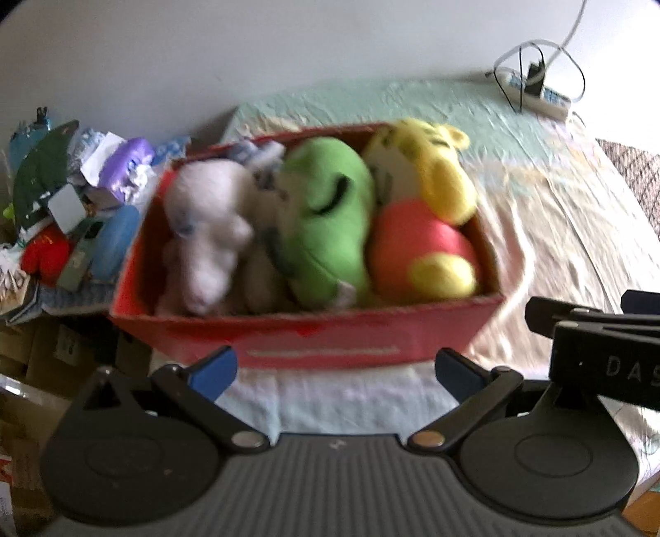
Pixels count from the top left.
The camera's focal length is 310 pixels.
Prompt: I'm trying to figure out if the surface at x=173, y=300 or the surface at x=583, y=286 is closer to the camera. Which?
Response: the surface at x=173, y=300

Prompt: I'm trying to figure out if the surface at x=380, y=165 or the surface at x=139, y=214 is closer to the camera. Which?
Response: the surface at x=380, y=165

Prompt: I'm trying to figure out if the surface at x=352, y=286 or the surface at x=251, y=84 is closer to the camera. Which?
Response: the surface at x=352, y=286

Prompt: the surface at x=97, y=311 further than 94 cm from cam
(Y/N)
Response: N

